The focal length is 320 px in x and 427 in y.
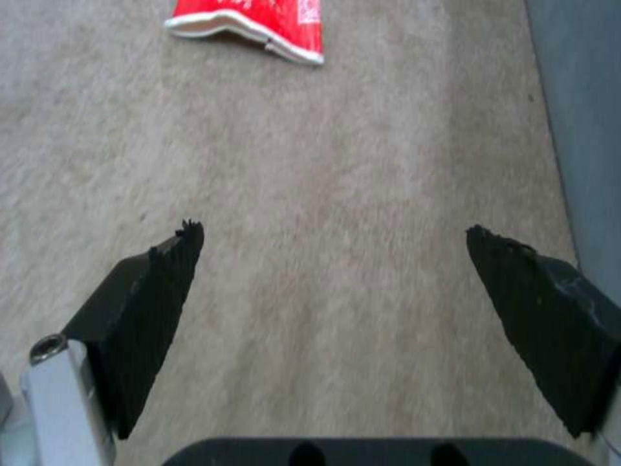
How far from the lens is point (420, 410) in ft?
0.724

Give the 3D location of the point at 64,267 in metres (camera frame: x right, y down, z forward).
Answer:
(-0.170, 0.017, 0.218)

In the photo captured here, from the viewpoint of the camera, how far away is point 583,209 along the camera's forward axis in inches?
11.98

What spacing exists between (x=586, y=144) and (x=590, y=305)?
1.075 ft

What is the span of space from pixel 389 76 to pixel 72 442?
0.379 m

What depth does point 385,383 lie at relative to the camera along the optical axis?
0.224 metres

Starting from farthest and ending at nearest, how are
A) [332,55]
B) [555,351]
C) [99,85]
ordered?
[332,55], [99,85], [555,351]

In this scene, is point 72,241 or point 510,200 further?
point 510,200

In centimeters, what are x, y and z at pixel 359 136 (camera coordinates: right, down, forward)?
(4.9, -7.4, 31.9)

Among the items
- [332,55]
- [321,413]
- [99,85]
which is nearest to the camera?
[321,413]

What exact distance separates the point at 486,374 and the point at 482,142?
7.81 inches

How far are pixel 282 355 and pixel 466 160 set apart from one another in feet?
0.810

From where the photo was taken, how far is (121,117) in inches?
10.97

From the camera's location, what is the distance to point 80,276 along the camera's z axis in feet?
0.712

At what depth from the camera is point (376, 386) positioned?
22.3 centimetres

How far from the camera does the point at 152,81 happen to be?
11.89 inches

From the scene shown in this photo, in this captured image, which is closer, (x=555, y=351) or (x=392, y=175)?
(x=555, y=351)

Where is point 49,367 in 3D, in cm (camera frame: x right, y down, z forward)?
(-5.1, 1.9, 6.2)

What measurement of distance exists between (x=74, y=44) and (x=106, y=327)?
33.3 centimetres

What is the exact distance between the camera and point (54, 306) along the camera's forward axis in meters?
0.206

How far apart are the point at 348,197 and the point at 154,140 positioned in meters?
0.174

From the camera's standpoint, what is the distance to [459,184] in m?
0.315

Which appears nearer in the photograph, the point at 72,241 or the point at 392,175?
the point at 72,241
